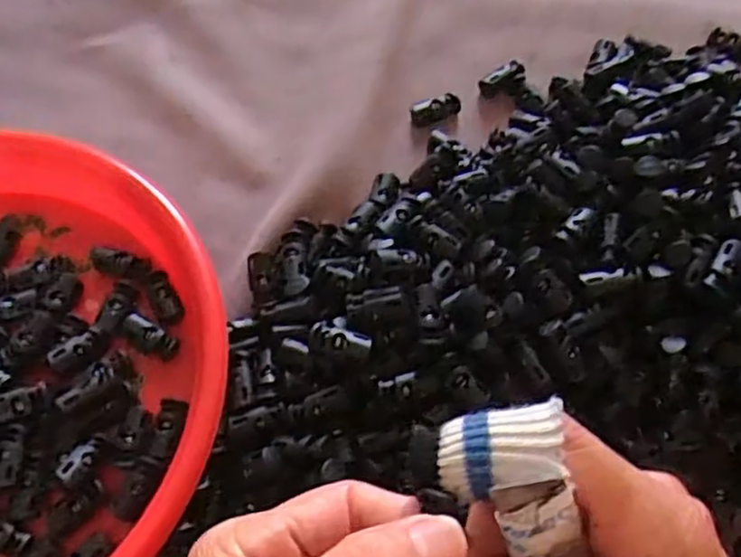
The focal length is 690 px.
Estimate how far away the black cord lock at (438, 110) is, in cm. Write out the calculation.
Edges: (410, 118), (460, 101)
True size: about 3.0 cm
Apparent size = sqrt((460 - 410)^2 + (118 - 101)^2) = 53 px
Depth = focal length * true size / apparent size = 690 * 3.0 / 53 = 39.1 cm
